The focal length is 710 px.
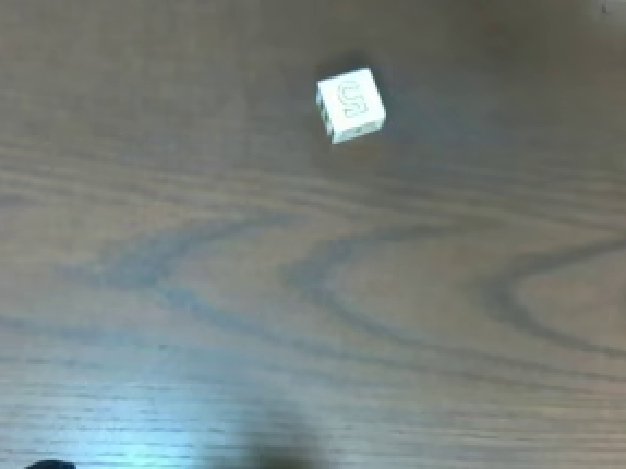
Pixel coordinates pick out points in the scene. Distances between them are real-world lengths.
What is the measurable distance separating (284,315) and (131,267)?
0.088 meters

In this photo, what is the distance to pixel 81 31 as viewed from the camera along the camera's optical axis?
41.9 cm

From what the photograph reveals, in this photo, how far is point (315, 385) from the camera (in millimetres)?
401

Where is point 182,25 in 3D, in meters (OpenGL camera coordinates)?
(-0.073, 0.120, -0.421)

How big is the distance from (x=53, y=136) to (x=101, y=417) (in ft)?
0.513

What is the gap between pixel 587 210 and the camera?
41.6 cm

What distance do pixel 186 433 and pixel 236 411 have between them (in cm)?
2.9

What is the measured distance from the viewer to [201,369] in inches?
15.76

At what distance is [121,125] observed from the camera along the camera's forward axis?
0.414m

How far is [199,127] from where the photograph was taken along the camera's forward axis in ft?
1.361

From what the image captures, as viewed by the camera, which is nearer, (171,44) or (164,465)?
(164,465)

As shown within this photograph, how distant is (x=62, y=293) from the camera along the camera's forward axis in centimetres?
40.3

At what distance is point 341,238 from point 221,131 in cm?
9.1

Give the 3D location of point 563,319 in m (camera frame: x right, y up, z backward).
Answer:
(0.150, -0.051, -0.409)

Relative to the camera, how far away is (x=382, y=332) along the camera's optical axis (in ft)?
1.329

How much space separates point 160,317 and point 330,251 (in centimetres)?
10.0

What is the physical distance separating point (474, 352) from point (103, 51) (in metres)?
0.272

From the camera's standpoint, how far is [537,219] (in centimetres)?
41.5

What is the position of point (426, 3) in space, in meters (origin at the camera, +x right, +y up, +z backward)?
(0.070, 0.140, -0.427)

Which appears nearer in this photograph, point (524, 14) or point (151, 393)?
point (151, 393)
